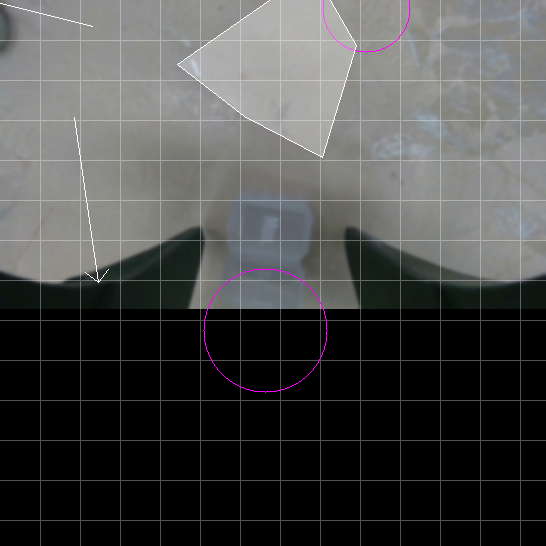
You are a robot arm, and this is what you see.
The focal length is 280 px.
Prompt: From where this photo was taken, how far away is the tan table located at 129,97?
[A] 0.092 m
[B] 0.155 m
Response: [B]

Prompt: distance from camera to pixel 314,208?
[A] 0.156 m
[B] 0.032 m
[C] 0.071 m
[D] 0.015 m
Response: [A]

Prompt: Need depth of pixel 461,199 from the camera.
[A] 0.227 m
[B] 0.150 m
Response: [B]

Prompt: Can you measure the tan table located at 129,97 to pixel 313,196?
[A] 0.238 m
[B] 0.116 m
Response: [B]

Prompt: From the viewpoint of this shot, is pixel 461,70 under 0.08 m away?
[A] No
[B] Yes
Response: [A]

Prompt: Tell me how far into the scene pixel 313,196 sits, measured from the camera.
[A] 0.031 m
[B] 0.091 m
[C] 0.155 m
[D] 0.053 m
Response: [C]

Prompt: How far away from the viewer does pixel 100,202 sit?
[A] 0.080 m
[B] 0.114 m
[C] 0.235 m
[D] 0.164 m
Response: [D]

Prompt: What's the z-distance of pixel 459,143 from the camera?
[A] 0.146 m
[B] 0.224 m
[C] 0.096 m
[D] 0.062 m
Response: [A]

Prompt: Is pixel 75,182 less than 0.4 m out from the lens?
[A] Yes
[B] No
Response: [A]

